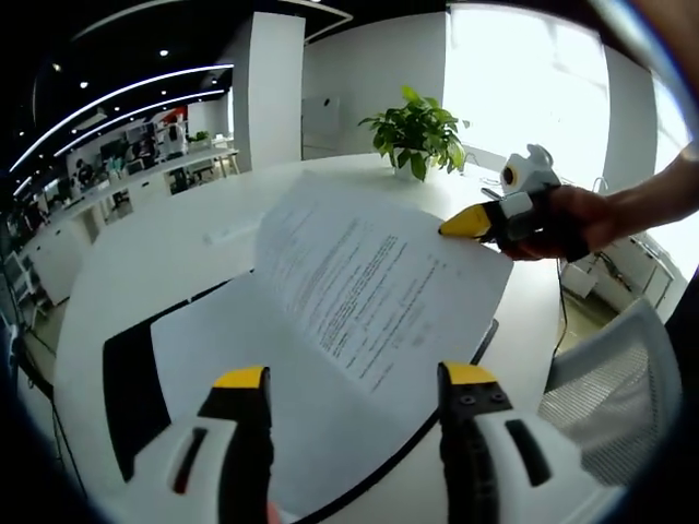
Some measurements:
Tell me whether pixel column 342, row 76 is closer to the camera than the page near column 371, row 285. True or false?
false
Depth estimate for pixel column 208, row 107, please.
459.3cm
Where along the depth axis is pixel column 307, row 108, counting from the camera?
292.3cm
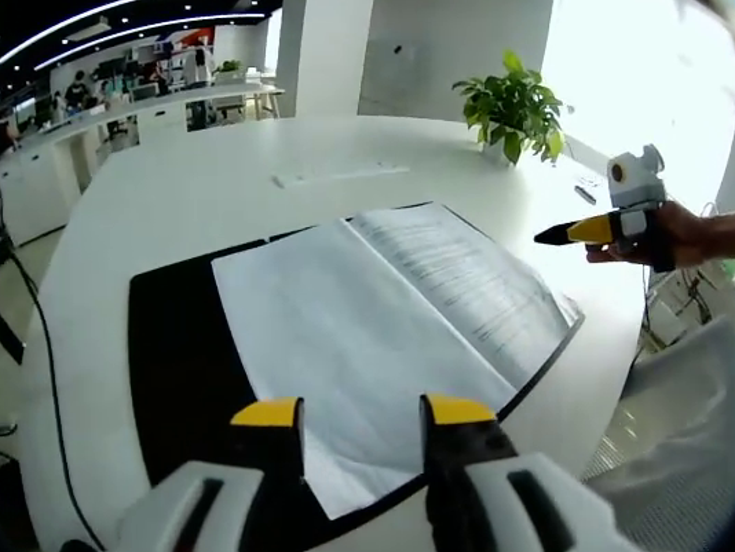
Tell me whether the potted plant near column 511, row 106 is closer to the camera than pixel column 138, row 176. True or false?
false
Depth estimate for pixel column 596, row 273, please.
40.4cm
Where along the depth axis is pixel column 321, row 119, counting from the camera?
96.4cm
